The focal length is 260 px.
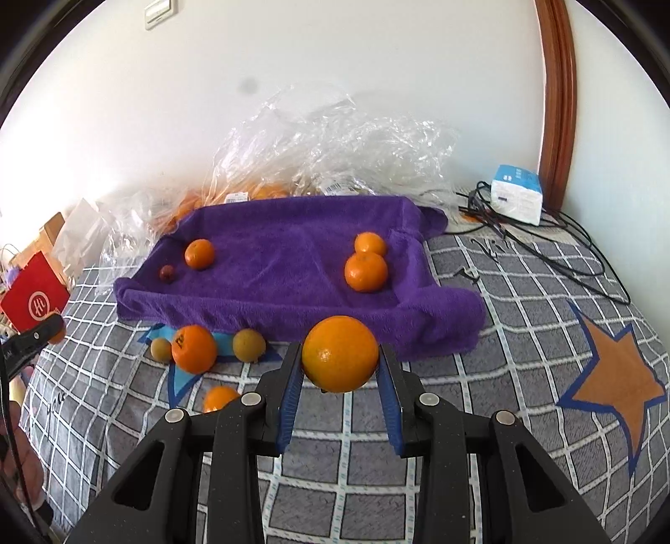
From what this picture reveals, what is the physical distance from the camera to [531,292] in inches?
8.53

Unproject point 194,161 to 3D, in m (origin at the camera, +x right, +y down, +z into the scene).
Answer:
(-0.312, -0.266, 0.446)

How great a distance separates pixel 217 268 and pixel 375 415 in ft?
0.811

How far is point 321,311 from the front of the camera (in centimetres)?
18.5

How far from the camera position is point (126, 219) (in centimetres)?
34.4

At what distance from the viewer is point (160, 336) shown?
0.724ft

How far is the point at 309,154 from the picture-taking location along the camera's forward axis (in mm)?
404

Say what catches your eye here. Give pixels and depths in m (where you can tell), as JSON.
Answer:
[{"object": "white wall", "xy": [292, 62]}, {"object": "round orange", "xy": [340, 354], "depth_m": 0.097}]

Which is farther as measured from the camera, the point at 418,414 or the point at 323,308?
the point at 323,308

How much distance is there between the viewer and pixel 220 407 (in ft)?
0.478

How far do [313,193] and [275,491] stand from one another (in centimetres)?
35.9

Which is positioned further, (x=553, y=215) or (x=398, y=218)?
(x=553, y=215)

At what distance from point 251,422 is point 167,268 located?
29.3 cm

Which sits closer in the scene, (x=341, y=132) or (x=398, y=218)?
(x=398, y=218)

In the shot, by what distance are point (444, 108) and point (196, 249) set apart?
1.560 ft

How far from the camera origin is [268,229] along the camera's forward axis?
0.347 meters

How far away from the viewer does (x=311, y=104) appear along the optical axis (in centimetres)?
37.9

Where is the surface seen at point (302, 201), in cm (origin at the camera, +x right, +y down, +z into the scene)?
(-5.1, -11.7, 34.4)
